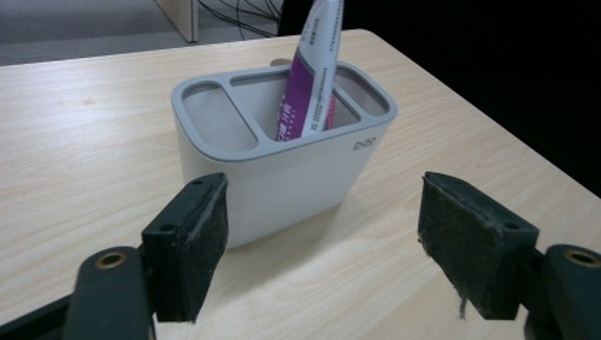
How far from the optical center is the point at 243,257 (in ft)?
0.802

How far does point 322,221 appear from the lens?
28.4 cm

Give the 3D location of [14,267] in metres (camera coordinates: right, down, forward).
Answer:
(-0.190, 0.065, 0.204)

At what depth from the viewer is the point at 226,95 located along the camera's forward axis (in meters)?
0.208

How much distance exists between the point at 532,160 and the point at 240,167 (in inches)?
17.70

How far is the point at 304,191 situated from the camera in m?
0.231

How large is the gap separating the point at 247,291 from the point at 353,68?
0.193 metres

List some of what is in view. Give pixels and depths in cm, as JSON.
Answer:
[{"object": "holder", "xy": [284, 176], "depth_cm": 19.4}, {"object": "tube", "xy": [312, 78], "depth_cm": 21.0}]

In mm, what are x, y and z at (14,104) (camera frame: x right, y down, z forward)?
(-275, -64, 294)

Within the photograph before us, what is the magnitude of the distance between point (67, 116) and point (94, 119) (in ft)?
0.076

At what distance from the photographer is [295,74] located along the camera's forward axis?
0.710ft

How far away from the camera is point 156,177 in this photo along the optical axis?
0.274m

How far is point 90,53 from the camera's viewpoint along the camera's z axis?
134.8 cm

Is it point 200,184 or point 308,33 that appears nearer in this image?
point 200,184

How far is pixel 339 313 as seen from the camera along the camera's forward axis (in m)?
0.232

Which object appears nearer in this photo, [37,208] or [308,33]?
[308,33]

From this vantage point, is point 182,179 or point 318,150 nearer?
point 318,150

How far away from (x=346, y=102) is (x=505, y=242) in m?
0.167
